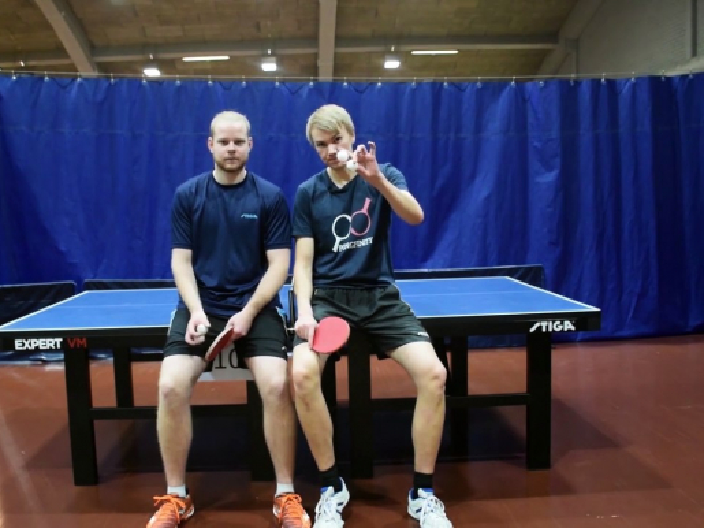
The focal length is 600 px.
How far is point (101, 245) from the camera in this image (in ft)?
16.8

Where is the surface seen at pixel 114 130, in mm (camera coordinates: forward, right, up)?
(5047, -2059, 1154)

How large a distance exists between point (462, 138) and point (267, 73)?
7.20 meters

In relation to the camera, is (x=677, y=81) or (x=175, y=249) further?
(x=677, y=81)

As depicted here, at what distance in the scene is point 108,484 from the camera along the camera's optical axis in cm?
278

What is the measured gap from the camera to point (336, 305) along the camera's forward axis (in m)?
2.65

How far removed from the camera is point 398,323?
2.60m

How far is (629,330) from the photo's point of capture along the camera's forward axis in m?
5.66

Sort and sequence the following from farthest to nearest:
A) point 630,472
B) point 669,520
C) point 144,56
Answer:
point 144,56 > point 630,472 > point 669,520

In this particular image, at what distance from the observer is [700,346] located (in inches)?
207

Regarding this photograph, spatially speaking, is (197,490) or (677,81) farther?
(677,81)

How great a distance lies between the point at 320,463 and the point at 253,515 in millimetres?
391

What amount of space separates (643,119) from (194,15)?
6618mm

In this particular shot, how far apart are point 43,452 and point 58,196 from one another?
8.57ft

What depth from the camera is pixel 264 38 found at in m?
9.92

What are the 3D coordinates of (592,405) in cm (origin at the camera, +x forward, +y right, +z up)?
(387, 150, -89)

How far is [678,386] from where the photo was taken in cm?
418

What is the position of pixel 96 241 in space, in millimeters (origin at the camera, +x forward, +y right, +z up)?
(5101, -2241, 198)

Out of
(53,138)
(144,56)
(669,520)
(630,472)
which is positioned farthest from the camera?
(144,56)

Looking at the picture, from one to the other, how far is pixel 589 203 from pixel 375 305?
362 centimetres

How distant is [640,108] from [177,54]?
7338mm

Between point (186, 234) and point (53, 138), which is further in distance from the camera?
point (53, 138)

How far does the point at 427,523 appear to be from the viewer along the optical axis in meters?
2.34
